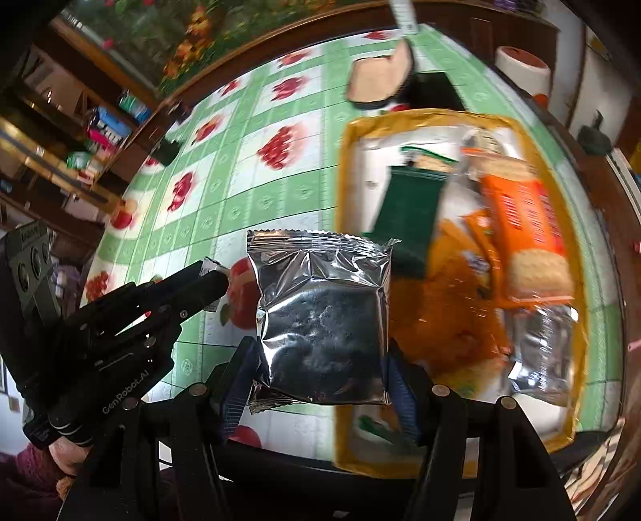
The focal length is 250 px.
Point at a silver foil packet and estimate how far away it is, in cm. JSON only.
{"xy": [320, 320], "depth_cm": 10.0}
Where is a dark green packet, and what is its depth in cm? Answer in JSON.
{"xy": [408, 209], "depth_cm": 17.3}
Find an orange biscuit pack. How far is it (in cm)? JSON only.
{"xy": [524, 240], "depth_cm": 11.1}
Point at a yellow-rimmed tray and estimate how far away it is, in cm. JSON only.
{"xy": [421, 118], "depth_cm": 19.0}
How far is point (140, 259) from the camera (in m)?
0.379
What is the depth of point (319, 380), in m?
0.097
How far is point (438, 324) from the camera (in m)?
0.129
